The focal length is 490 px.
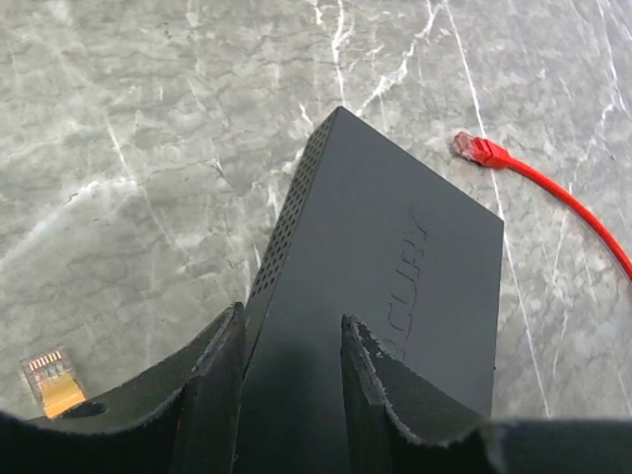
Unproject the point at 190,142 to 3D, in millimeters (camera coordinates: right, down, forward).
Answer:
(-49, -36, 193)

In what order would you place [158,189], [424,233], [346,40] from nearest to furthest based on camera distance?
[158,189] < [424,233] < [346,40]

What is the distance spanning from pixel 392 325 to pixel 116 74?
0.457 ft

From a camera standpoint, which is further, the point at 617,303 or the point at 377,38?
the point at 617,303

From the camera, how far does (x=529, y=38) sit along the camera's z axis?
0.397 metres

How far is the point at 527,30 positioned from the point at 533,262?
0.221m

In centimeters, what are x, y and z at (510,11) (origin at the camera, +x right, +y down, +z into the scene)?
(15.5, -17.9, 39.8)

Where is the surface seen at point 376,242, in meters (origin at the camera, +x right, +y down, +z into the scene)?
(0.023, 0.002, 0.188)

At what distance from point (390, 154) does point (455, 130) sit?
0.098m

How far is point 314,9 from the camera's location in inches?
10.53

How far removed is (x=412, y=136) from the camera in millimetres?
268

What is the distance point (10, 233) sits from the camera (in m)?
0.147

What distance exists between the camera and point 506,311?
0.252 meters

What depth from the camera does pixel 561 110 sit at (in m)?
0.377

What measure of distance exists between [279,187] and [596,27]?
0.449 metres

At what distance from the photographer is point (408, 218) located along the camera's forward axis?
202 millimetres

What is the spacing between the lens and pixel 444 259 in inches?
8.03

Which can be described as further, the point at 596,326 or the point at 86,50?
the point at 596,326

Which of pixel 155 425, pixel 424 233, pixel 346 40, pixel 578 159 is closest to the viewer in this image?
pixel 155 425

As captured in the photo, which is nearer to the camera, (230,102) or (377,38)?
(230,102)

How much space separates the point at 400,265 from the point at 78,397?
11.8 centimetres

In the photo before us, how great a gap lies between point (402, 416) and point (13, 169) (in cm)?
14.5

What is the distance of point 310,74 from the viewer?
0.803 ft
